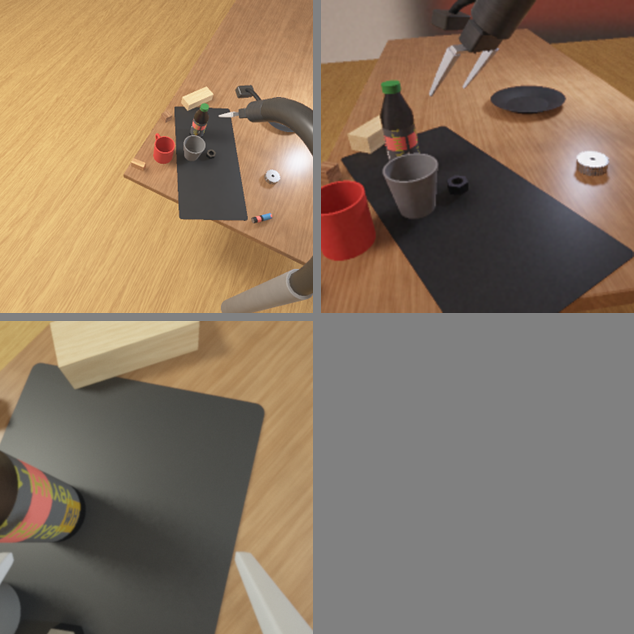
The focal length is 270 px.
The actual distance between the spot at (268, 520) and the block at (124, 337) is close to 20.2 cm.
The block at (124, 337) appears at a camera distance of 24.1 cm.
The z-distance from the camera to the spot at (268, 520) is 22.9 cm.
The distance from the spot at (63, 460) to the spot at (217, 590) is 18.0 cm.
The spot at (63, 460) is at a depth of 26.0 cm.
The real-world distance between the spot at (281, 504) and the spot at (170, 371) is approximately 16.2 cm.
In this image, the depth of the spot at (170, 371) is roughly 27.1 cm.
The estimated depth of the spot at (217, 590) from the camera is 21.9 cm.
